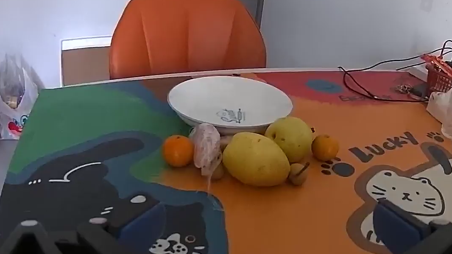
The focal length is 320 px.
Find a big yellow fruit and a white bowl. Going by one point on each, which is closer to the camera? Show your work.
Big yellow fruit: at (252, 157), depth ≈ 35.1 cm
White bowl: at (235, 104), depth ≈ 55.9 cm
Depths: 35.1 < 55.9
Closer to the camera: big yellow fruit
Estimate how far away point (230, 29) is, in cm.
94.2
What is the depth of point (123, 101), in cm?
53.4
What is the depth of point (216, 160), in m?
0.361
